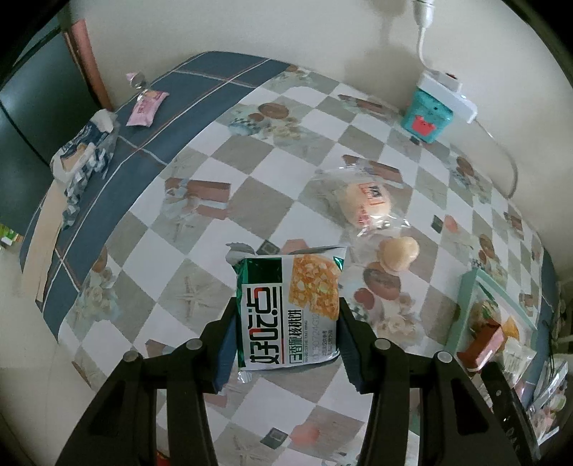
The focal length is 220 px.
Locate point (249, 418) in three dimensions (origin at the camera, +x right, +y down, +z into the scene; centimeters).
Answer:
(-3.6, 17.3, 16.9)

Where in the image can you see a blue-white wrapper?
(84, 158)

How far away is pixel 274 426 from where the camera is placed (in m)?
0.168

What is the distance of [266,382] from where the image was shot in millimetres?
186

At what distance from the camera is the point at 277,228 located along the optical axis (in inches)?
9.46

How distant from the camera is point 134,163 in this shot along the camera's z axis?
25.7 centimetres

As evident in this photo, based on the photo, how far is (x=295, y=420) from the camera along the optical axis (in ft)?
0.566

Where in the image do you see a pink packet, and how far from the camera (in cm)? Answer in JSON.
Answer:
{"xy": [147, 108], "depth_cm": 26.6}

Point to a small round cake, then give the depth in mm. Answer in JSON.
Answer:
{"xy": [399, 253], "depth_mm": 211}

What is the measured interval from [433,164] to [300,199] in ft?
0.864

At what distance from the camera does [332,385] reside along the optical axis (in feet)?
0.620

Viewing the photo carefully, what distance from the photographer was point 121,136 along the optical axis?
277 millimetres

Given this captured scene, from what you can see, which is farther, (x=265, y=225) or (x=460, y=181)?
(x=460, y=181)

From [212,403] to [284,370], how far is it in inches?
5.65

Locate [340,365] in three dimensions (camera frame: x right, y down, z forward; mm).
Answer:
(57, 122, 197)

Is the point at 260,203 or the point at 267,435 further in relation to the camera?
the point at 260,203

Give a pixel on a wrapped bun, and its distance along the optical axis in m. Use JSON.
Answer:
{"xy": [365, 204], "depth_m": 0.209}

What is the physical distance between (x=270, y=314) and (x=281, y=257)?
0.027 m

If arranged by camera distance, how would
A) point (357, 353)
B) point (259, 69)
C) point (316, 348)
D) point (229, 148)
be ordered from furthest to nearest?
1. point (259, 69)
2. point (229, 148)
3. point (316, 348)
4. point (357, 353)

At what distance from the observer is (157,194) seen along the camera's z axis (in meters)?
0.243

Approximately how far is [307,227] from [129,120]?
0.349 meters
